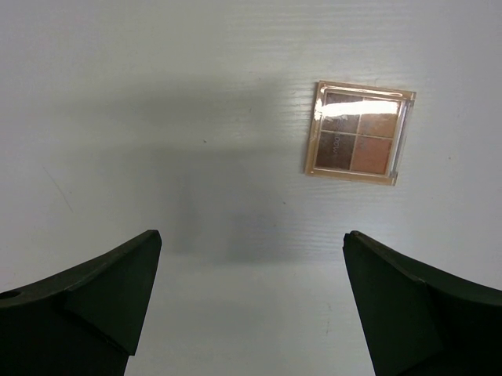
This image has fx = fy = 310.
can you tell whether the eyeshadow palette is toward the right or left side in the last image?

Right

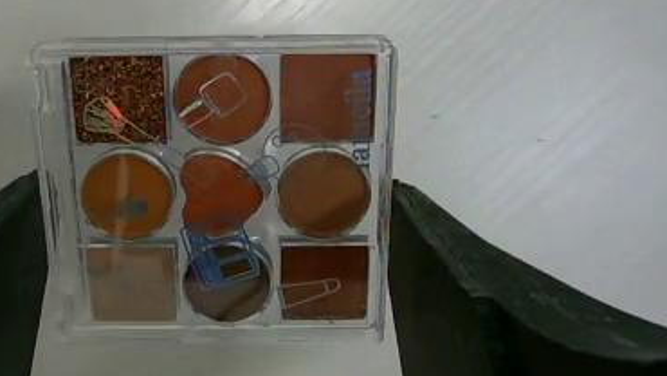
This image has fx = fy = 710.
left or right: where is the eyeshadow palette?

Left

